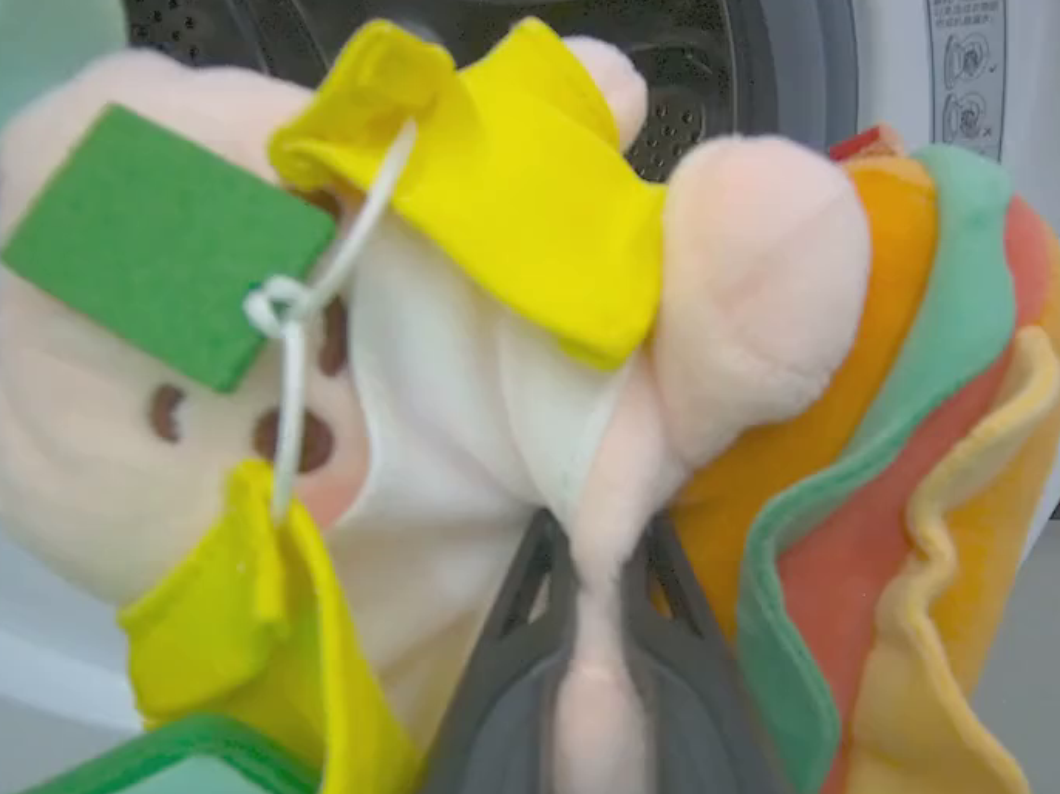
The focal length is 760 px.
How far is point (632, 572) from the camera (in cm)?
9.2
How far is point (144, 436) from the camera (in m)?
0.088
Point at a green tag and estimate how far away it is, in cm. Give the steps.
Pixel: (156, 230)
Endpoints: (54, 173), (249, 291)
Size in the image = √((249 − 54)² + (291 − 173)²) = 228 px
Real size ≈ 2.6 cm
Distance from the camera = focal length × real size / size in the image = 760 × 2.6 / 228 = 8.7 cm
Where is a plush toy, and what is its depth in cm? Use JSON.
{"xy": [368, 331], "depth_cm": 9.0}
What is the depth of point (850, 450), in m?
0.098
